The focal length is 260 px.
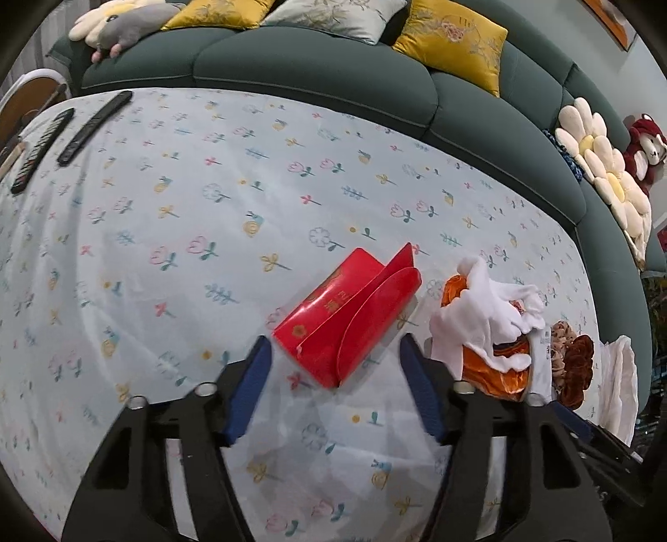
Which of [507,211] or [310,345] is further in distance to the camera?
[507,211]

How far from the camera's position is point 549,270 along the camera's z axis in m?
0.244

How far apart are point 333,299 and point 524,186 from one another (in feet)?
2.556

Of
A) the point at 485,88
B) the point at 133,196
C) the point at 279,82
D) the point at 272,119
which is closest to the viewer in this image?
the point at 133,196

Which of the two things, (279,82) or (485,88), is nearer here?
(279,82)

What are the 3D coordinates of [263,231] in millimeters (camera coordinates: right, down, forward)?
(-51, -28, 178)

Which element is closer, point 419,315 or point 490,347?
point 490,347

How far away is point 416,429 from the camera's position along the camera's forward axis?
14.0 cm

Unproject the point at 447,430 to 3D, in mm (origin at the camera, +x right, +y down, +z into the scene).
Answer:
(34, 48, 60)

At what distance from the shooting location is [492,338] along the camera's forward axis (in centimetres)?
14.5

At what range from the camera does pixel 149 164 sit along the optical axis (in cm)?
18.2

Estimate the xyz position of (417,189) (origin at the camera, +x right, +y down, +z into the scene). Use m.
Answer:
(0.083, -0.081, 0.238)

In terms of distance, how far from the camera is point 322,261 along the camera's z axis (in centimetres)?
17.9

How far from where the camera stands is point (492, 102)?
610 mm

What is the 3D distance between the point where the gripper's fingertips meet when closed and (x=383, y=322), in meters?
0.029

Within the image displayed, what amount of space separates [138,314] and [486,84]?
44.02 inches

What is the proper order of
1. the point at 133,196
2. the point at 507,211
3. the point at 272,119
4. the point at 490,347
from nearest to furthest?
the point at 490,347
the point at 133,196
the point at 272,119
the point at 507,211

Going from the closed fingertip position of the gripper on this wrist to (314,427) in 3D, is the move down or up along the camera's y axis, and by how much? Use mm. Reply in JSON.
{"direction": "down", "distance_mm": 57}

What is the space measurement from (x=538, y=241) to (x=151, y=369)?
1.389 ft

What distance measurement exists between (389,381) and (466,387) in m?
0.084

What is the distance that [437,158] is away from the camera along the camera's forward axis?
27.5cm

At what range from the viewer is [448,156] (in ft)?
0.935

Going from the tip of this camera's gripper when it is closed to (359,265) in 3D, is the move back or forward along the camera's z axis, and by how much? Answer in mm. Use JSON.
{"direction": "forward", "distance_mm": 36}

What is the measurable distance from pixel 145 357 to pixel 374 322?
142mm

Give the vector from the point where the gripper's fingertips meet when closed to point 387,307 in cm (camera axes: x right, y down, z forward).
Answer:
(2.9, -1.5, 0.4)

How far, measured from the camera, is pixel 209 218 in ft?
0.567

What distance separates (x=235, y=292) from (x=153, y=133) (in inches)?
8.63
